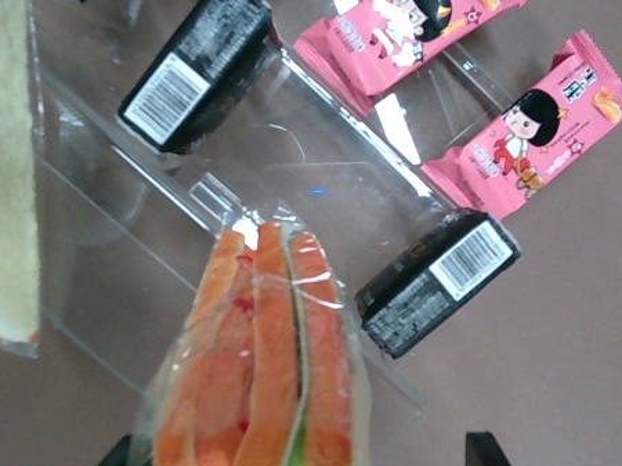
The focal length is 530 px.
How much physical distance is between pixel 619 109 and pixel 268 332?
255 mm

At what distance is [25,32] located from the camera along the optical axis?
201 millimetres

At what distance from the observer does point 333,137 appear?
0.359 meters

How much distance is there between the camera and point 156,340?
37.4 cm

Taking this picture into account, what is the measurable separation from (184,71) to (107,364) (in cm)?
24.0

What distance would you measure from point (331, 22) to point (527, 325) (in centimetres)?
24.3

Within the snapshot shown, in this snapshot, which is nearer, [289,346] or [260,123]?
[289,346]

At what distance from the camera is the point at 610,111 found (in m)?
0.293

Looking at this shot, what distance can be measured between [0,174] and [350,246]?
0.725 feet

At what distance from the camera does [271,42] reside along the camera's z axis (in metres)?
0.232

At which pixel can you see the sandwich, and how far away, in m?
(261, 394), 0.134 m

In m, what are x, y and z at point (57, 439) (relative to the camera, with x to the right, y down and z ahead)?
(-0.179, 0.146, 0.382)

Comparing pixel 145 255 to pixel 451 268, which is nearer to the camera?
pixel 451 268

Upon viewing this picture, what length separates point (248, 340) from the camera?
151 millimetres

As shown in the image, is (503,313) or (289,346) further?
(503,313)

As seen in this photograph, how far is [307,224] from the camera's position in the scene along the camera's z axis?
1.197ft

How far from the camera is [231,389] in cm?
13.7

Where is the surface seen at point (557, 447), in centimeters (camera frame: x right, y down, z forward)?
(18.4, 16.0, 37.7)
